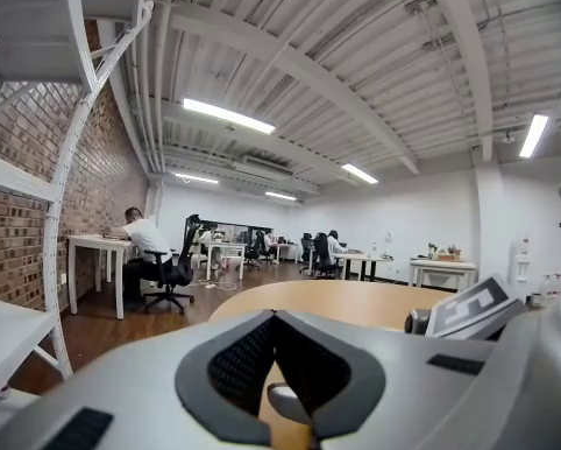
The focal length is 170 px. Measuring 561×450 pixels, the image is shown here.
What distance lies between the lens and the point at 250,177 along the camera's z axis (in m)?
4.68

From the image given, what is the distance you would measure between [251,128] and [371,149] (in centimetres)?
240.6

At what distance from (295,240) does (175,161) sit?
4.21 m

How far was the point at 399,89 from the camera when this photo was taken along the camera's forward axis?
1.70 metres

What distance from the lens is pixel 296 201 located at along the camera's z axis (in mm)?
5446

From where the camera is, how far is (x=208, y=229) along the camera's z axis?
423.6 cm

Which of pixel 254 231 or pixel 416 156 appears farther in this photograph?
pixel 254 231

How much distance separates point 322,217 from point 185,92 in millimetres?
4608

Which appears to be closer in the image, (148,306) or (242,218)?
(148,306)

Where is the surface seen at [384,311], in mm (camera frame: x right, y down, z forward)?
(385, 313, 560)

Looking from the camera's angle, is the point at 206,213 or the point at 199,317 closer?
the point at 199,317

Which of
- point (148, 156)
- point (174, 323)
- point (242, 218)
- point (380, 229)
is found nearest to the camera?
point (174, 323)

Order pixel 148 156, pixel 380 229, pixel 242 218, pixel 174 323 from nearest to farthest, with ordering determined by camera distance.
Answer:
pixel 174 323 < pixel 148 156 < pixel 380 229 < pixel 242 218

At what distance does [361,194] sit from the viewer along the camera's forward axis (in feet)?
14.89

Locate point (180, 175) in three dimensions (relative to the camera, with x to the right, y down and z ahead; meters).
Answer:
(-2.470, -1.256, 3.893)

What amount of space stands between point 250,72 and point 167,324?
9.611 ft

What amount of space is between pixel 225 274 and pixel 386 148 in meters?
4.24

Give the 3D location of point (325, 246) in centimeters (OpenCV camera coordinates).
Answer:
(88.3, 42.2, 341.0)

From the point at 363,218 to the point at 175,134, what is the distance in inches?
189.90

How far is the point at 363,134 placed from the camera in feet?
9.26

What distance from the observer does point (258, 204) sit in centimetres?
513.1

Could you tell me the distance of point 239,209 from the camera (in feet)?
15.90

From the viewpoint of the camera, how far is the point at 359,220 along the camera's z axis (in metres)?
4.52
